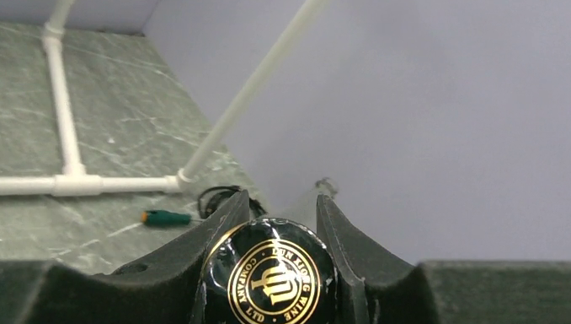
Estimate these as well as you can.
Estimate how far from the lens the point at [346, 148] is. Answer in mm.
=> about 756 millimeters
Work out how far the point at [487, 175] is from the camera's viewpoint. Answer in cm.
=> about 62.1 centimeters
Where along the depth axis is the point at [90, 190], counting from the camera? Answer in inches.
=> about 23.5 inches
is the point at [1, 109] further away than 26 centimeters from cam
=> yes
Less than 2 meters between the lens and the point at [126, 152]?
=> yes
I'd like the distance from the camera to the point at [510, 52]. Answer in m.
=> about 0.571 meters
